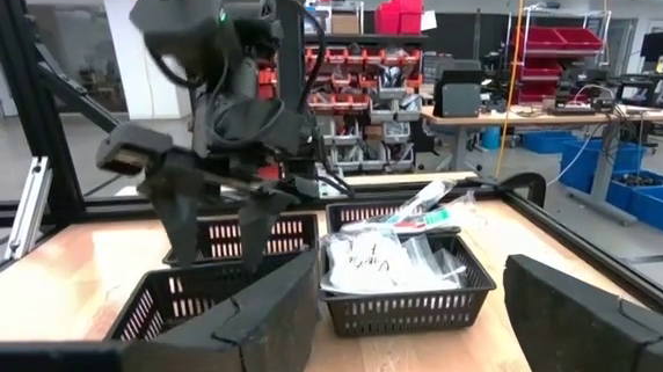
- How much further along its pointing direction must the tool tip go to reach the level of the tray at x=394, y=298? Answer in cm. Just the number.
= 17.6
